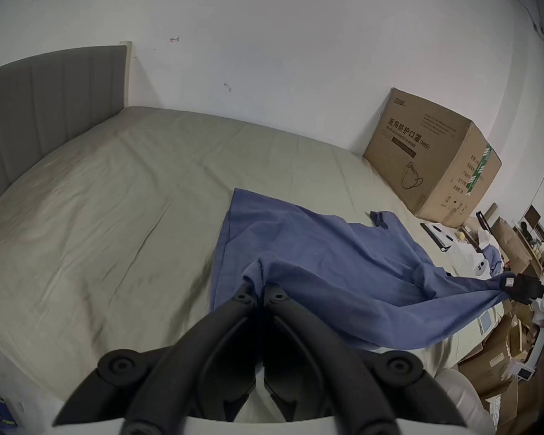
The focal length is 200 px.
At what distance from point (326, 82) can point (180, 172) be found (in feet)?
2.96

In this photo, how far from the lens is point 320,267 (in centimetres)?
36.9

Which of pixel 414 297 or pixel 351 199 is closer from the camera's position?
pixel 414 297

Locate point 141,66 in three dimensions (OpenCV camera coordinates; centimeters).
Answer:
(-69.3, -79.3, 69.4)

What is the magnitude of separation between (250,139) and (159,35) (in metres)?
0.78

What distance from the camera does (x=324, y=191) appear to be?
63.4 cm

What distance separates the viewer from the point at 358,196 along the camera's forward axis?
2.253 ft

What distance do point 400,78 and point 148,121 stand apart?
4.602 feet

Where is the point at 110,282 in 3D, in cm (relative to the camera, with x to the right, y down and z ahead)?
(-24.7, 10.9, 23.3)

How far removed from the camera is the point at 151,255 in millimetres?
297

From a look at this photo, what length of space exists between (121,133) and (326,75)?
40.05 inches

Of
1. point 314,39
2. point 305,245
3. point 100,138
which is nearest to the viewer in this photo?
point 305,245

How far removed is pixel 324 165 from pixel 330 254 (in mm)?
522

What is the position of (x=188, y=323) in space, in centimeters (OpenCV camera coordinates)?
(-11.5, 15.3, 24.1)

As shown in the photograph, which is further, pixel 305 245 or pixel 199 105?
pixel 199 105

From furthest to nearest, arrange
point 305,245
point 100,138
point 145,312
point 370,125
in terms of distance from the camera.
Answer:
point 370,125
point 100,138
point 305,245
point 145,312

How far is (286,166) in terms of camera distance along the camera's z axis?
690mm

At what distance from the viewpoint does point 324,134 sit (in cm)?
109.4

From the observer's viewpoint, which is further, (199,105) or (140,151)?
(199,105)

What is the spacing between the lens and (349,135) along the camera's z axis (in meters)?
1.10

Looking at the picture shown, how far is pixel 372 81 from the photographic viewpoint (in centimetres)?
86.8

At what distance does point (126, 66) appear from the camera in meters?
0.65

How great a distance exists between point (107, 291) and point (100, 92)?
889mm
